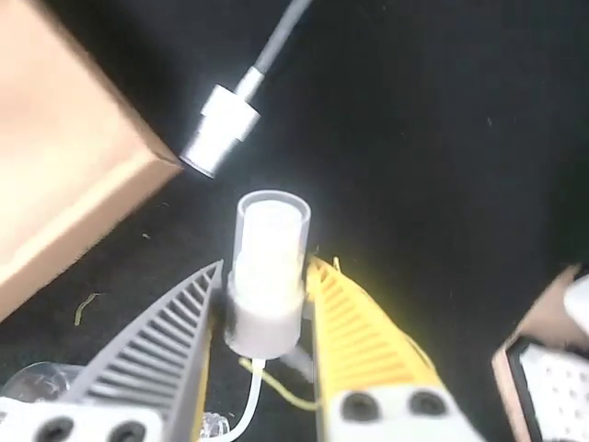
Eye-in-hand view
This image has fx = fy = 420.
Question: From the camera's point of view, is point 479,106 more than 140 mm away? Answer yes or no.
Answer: yes

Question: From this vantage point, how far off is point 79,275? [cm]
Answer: 23.3

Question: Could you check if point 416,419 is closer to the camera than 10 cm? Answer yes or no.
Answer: yes

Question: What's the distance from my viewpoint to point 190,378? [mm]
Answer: 88

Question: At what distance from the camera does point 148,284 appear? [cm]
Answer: 23.2

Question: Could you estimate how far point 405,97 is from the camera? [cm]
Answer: 23.0

